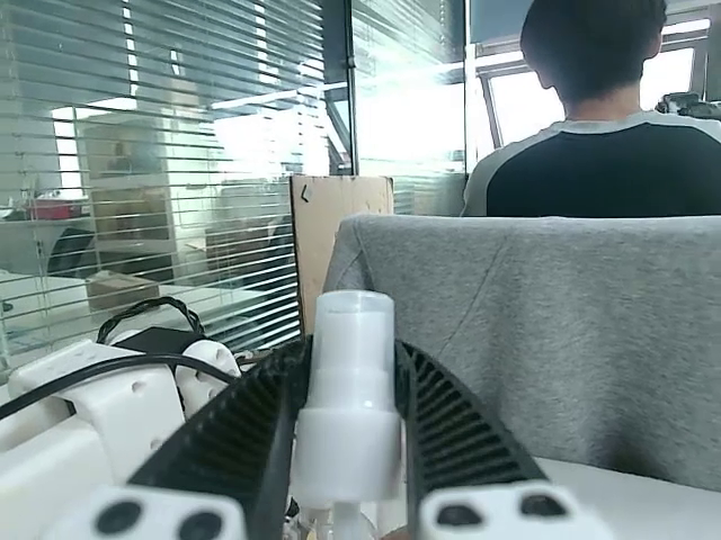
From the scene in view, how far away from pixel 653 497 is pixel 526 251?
0.644ft

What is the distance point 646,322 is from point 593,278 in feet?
0.149

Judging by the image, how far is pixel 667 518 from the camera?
1.120 feet

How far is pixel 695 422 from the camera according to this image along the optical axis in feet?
1.171

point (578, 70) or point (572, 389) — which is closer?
point (572, 389)

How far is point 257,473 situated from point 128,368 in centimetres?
10.3

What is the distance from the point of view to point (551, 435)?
41.0cm

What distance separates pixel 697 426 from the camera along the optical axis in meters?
0.357

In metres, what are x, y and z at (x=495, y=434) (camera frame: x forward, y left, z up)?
(0.093, -0.023, -0.030)

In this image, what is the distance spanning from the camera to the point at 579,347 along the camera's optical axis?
379 millimetres

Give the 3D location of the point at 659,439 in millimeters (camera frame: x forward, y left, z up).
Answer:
(378, -214, -125)

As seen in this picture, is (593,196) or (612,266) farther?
(593,196)

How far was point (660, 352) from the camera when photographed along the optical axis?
1.162 feet

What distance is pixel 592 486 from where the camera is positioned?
37.7cm

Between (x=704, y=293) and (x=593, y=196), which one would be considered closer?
(x=704, y=293)

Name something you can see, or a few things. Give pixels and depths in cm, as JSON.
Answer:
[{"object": "grey backrest", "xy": [541, 316], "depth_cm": 38.4}]

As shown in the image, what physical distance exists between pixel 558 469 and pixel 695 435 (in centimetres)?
10.0

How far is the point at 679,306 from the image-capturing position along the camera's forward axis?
341mm
